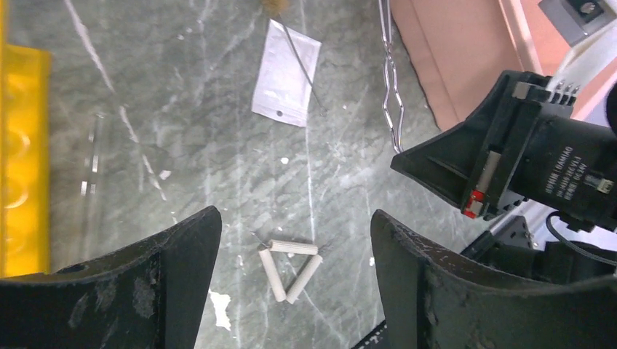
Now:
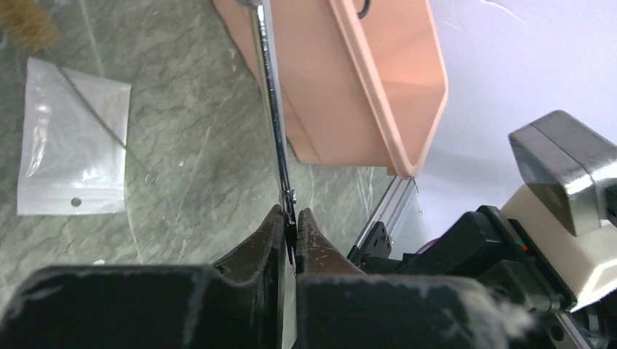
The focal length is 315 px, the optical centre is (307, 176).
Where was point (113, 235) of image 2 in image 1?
[295, 144]
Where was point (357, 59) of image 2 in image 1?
[507, 13]
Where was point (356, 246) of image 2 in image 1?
[490, 231]
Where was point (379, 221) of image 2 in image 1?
[520, 215]
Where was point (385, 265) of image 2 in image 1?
[522, 252]
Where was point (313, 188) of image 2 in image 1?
hidden
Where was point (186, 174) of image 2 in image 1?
[347, 116]
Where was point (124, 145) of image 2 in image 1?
[311, 83]
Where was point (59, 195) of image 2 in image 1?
[272, 106]
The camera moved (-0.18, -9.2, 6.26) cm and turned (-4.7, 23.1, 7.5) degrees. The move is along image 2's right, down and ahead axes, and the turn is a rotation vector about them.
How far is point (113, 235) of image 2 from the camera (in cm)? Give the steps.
In image 1: (295, 144)
Lens distortion: small
Corrected for the turn = (295, 144) rotated by (4.7, -23.1, -7.5) degrees = (151, 124)
Shift in y = 124 - 235 = -111 px
Pixels from centre = 124 - 176 = -52 px
Depth = (focal length * move down - pixels from centre * move ahead) / shift = (315 * (-9.2) - (-52) * 6.26) / (-111) = (-2898 - (-325.52)) / (-111) = -2572.48 / (-111) = 23.2 cm
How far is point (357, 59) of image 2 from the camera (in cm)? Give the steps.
In image 1: (507, 13)
Lens distortion: small
Corrected for the turn = (507, 13) rotated by (4.7, -23.1, -7.5) degrees = (343, -11)
Shift in y = -11 - 59 = -70 px
Pixels from centre = -11 - 176 = -187 px
Depth = (focal length * move down - pixels from centre * move ahead) / shift = (315 * (-9.2) - (-187) * 6.26) / (-70) = (-2898 - (-1170.62)) / (-70) = -1727.38 / (-70) = 24.7 cm
